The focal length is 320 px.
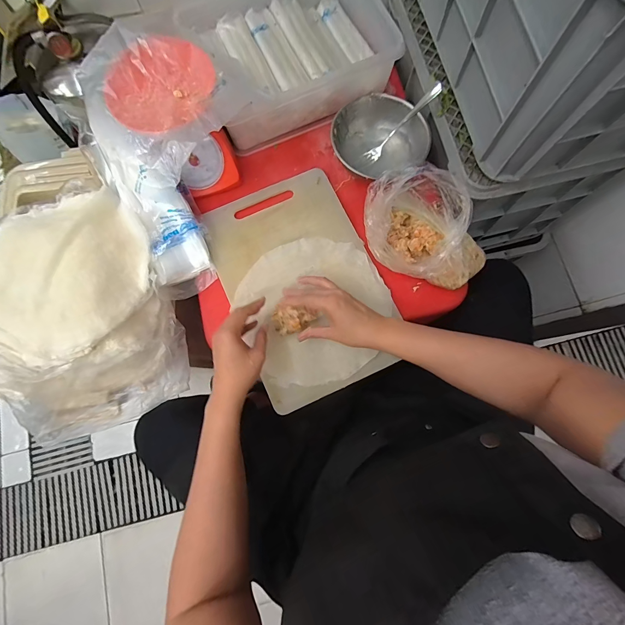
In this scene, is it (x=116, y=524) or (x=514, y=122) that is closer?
(x=514, y=122)

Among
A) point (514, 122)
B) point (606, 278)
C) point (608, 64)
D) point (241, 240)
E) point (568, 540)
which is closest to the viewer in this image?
point (568, 540)

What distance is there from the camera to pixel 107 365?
509mm

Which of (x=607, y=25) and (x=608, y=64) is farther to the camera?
(x=608, y=64)

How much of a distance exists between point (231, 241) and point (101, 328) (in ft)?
0.818

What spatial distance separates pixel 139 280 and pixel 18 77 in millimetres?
494

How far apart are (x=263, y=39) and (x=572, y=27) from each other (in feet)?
1.710

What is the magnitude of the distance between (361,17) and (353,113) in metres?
0.251

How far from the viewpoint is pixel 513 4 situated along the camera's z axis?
0.410 m

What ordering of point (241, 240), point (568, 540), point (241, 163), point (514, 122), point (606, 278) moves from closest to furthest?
1. point (568, 540)
2. point (514, 122)
3. point (241, 240)
4. point (241, 163)
5. point (606, 278)

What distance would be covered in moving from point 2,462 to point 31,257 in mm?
1016

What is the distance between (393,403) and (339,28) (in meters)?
0.760

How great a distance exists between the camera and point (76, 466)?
1078 millimetres

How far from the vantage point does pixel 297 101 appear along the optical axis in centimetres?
59.4

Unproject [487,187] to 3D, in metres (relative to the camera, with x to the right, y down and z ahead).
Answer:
(0.306, -0.218, 0.562)

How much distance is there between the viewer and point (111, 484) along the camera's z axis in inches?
42.28

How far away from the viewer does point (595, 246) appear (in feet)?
2.525

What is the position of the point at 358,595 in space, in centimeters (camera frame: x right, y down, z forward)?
(3.6, 22.6, 25.7)

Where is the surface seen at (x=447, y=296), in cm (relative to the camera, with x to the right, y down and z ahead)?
(24.1, -2.9, 57.4)

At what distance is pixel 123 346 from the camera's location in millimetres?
504

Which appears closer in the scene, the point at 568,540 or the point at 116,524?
the point at 568,540

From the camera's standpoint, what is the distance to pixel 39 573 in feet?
3.334

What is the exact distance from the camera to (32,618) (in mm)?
983
